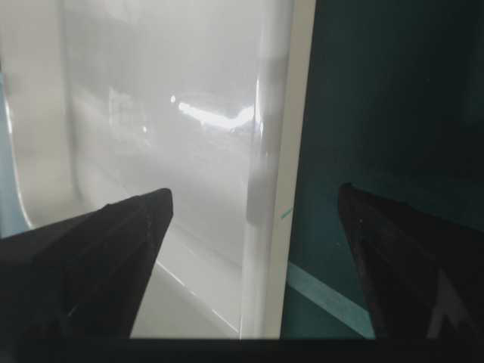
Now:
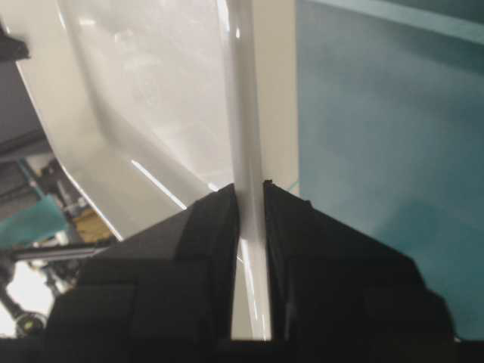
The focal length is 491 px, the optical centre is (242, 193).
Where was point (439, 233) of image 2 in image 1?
out of view
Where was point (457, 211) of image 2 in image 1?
out of view
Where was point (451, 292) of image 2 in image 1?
out of view
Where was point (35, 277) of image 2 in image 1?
out of view
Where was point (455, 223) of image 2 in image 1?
out of view
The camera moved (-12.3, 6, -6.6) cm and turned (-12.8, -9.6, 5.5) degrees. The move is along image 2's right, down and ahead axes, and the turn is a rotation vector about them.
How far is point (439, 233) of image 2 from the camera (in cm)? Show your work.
In image 1: out of view, so can't triangulate
Depth ≈ 43.0 cm
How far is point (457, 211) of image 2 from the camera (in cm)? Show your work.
In image 1: out of view, so can't triangulate
Depth ≈ 39.7 cm
